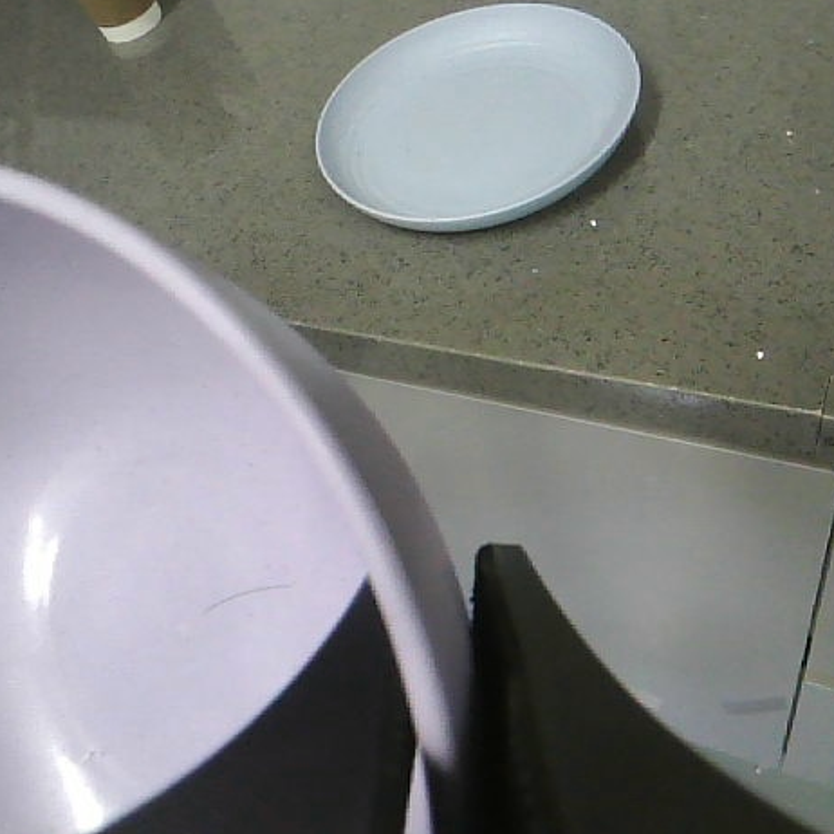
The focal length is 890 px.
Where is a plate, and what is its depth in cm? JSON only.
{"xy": [477, 116], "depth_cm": 64.1}
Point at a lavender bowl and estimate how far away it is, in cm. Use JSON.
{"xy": [96, 528], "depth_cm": 14.7}
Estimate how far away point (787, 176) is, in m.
0.543
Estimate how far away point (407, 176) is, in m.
0.618
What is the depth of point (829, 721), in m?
0.787
